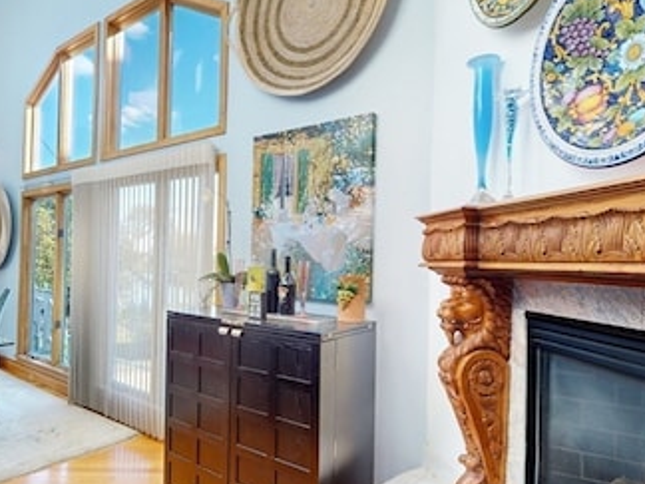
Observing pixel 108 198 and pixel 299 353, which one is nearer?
pixel 299 353

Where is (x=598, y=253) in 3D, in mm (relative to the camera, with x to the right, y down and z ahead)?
(603, 28, 1335)

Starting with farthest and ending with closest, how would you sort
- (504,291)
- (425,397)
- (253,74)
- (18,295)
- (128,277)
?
1. (18,295)
2. (128,277)
3. (253,74)
4. (425,397)
5. (504,291)

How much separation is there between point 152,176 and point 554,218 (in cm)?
289

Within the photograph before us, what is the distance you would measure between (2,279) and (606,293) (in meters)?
5.73

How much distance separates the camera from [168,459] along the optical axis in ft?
8.44

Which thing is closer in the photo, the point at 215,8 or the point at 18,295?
the point at 215,8

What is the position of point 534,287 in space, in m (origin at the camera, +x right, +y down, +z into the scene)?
(0.63, 0.15, 1.79)

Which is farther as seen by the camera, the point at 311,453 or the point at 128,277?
the point at 128,277

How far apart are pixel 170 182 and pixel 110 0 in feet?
6.35

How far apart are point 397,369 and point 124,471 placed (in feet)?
6.04

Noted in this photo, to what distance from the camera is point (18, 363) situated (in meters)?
4.87

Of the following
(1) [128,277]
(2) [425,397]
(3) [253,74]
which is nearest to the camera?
(2) [425,397]

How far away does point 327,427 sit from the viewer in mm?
2142

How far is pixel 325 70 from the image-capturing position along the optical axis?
274 cm

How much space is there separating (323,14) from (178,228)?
1637 millimetres

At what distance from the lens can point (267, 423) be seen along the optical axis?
86.6 inches

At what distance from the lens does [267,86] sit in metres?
2.93

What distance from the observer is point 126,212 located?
12.5 feet

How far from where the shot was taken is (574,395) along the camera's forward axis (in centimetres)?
172

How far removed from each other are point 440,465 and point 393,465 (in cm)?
30

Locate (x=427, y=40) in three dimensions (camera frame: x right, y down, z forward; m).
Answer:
(0.44, -0.91, 2.50)

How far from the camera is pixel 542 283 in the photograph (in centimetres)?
176
